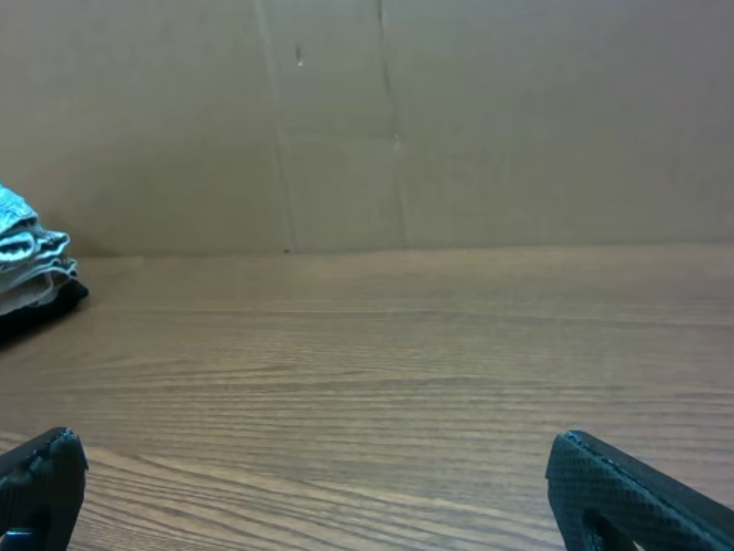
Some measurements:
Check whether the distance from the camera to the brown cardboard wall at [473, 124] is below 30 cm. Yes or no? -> No.
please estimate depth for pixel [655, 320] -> I'd estimate 45.2 cm.
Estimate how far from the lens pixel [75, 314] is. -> 60.2 cm, roughly.
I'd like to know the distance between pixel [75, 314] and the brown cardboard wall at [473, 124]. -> About 54.2 cm, straight-line.
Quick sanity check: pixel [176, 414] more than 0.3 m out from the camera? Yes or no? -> Yes.
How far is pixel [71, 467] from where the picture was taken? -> About 8.6 cm.
